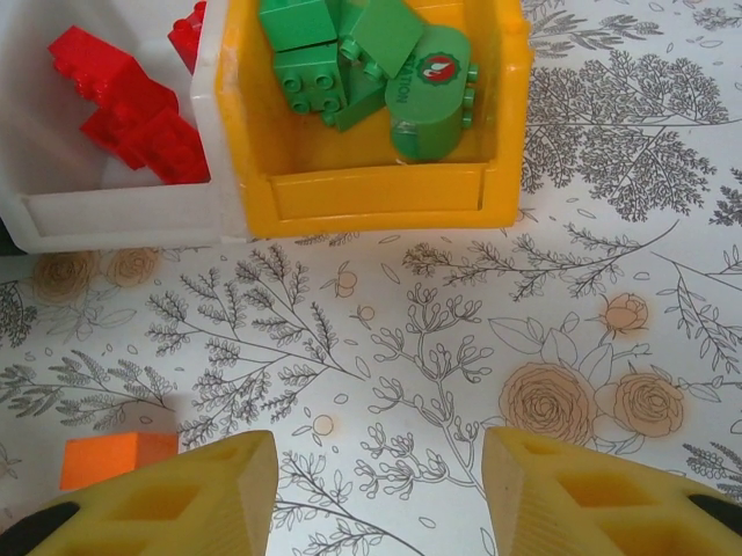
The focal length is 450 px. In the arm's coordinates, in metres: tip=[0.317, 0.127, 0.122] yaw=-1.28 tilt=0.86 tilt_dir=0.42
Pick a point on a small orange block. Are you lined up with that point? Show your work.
Small orange block: pixel (115, 459)
Where the gripper would land, going straight down: (416, 461)
Gap right in the image ≈ -0.117 m
Gap up in the image ≈ 0.002 m
Image right, in the arm's axes = (cos(yaw), sin(yaw)) = (cos(-1.28), sin(-1.28)) = (0.287, -0.958)
Image up, in the arm's axes = (-sin(yaw), cos(yaw)) = (0.958, 0.287)
Move = gap right × image right + gap up × image up = -0.117 × (0.287, -0.958) + 0.002 × (0.958, 0.287) = (-0.032, 0.113) m
New position = tip + move = (0.317, 0.127) + (-0.032, 0.113) = (0.285, 0.240) m
Length of the move = √((-0.032)² + 0.113²) = 0.117 m
Lined up (within 0.02 m)? 0.117 ≥ 0.02, so no
